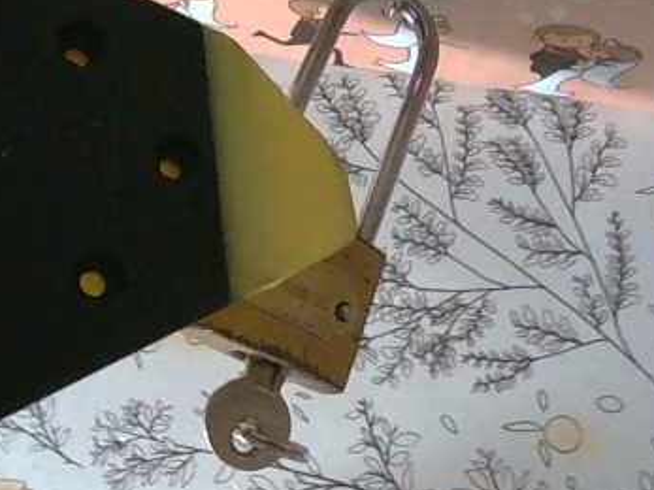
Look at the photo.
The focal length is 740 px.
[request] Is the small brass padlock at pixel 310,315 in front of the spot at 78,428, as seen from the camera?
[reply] Yep
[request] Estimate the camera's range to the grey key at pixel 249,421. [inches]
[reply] 4.5 in
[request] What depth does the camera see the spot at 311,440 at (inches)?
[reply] 7.3 in
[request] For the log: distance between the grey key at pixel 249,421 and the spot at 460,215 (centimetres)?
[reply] 10.0 cm
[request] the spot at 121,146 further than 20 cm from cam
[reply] Nope
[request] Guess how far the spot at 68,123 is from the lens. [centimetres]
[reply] 8.3 cm
